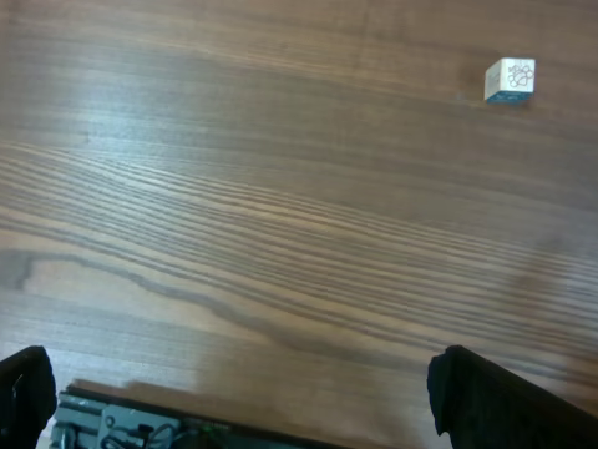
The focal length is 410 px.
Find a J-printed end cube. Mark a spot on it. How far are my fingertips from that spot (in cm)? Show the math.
Where the fingertips would meet: pixel (244, 368), depth ≈ 9.5 cm
J-printed end cube: pixel (512, 72), depth ≈ 36.6 cm
Ahead = object depth - fingertip depth = 36.6 - 9.5 = 27.1 cm
Right of the fingertips ≈ 24.2 cm
Down from the fingertips ≈ -17.3 cm
Straight-line distance = sqrt(ahead^2 + right^2 + down^2) = sqrt(27.1^2 + 24.2^2 + (-17.3)^2) = 40.2 cm
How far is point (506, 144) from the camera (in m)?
0.393
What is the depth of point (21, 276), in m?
0.416
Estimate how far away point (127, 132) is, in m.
0.415
